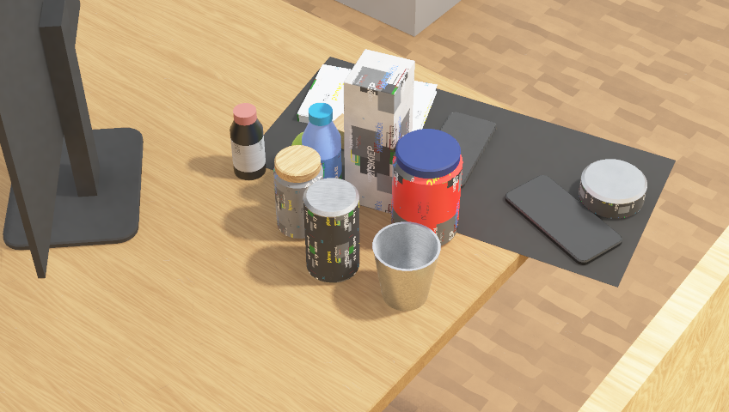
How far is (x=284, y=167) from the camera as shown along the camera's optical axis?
1453 millimetres

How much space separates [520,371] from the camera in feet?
7.480

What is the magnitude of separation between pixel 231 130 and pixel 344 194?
0.230 m

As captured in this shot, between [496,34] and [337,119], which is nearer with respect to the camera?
[337,119]

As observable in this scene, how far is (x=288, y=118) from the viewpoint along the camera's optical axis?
1695mm

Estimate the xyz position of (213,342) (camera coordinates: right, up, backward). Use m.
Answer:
(-0.176, -0.160, -1.403)

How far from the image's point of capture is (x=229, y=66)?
70.16 inches

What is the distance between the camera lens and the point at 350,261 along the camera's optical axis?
1450 millimetres

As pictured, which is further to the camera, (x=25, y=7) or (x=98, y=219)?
(x=98, y=219)

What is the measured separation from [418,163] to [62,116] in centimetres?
44.0

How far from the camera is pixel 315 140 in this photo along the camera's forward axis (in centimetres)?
148.3

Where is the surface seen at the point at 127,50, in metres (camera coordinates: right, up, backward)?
(-0.357, 0.235, -1.811)

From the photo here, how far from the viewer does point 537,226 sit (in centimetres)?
153.1

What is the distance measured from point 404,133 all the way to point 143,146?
38.1 cm

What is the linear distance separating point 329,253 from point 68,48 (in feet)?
1.289

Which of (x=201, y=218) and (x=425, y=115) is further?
(x=425, y=115)

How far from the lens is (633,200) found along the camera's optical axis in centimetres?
152.9
